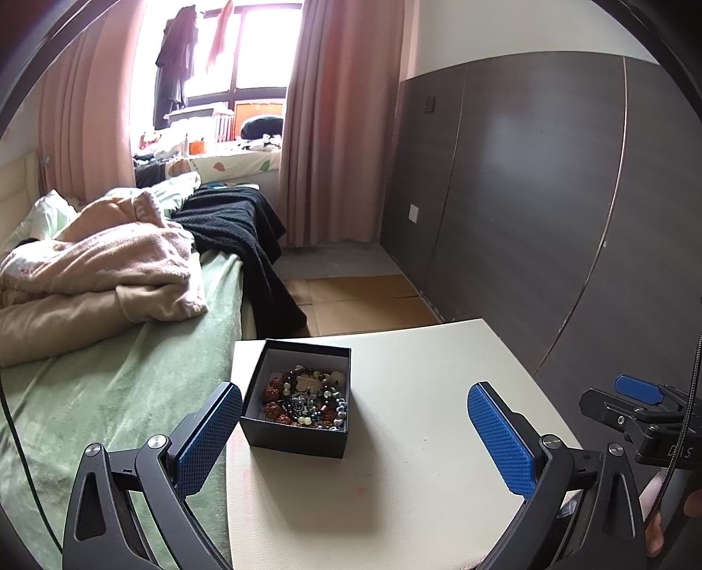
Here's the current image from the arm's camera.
Input: Camera-wise, the spot at pixel (271, 256) or the spot at pixel (171, 151), which is closer? Answer in a sentence.
Output: Pretty sure it's the spot at pixel (271, 256).
Input: Tell me the distance from the camera to the spot at pixel (285, 160). Tell me briefly.
Output: Roughly 4.3 ft from the viewpoint.
Input: Please tell me the depth of the spot at pixel (445, 318) as seen from the camera. Tell me briefly.
Output: Maybe 3.9 ft.
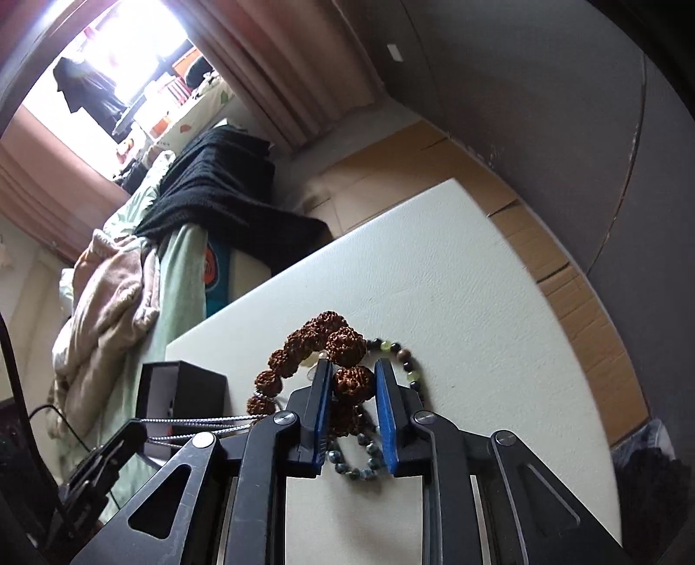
Input: Camera-wise, the spot at pixel (405, 370) or the spot at pixel (299, 168), which is closer? Answer in a sentence.
Output: Pretty sure it's the spot at pixel (405, 370).
Input: Tell me the distance from the camera to the spot at pixel (484, 308). Tell me briefly.
Output: Roughly 0.5 ft from the viewpoint.
Input: Please tell me the depth of the spot at pixel (175, 403) as seen from the camera. Tell me briefly.
Output: Maybe 0.6 ft.
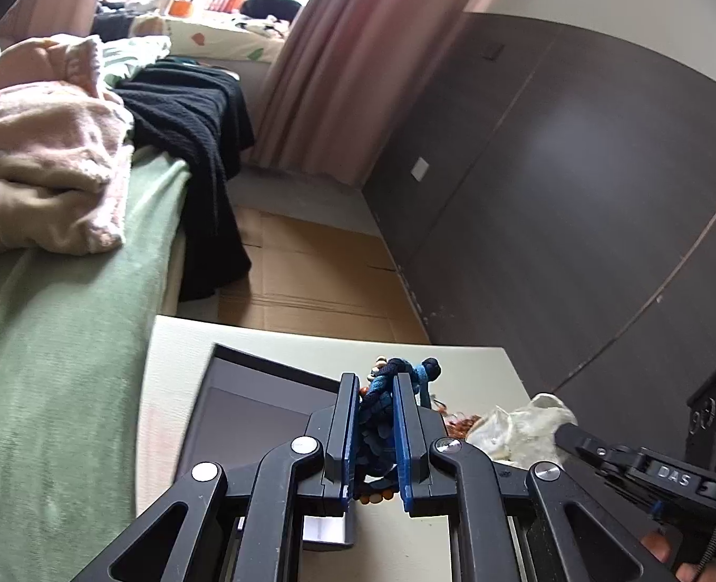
Input: Camera-wise, the spot at pixel (210, 98) or the spot at pixel (113, 398), which is closer? Answer in a sentence.
Output: Pretty sure it's the spot at pixel (113, 398).
Input: Tell me the distance from the camera to the spot at pixel (426, 340). Tell me briefly.
Output: Roughly 3.6 ft from the viewpoint.
Input: Please tell me the depth of the spot at pixel (613, 109) as seen from the camera. Tell me briefly.
Output: Maybe 1.8 ft.
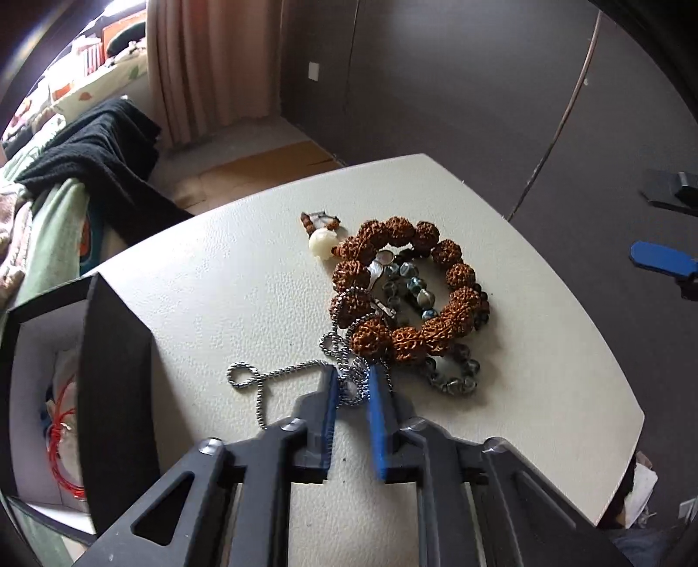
Input: Camera-wise, the spot at pixel (277, 132) or the spot at pixel (126, 252), which is closer? Answer in a sentence.
Output: Pretty sure it's the spot at pixel (126, 252).
Input: Tell me the distance from the camera to the spot at pixel (254, 395). Tell me briefly.
Output: Roughly 0.4 ft from the viewpoint.
Input: Please tell me the depth of the spot at pixel (272, 114) as seen from the camera. Tell me briefly.
Output: Maybe 4.0 ft.
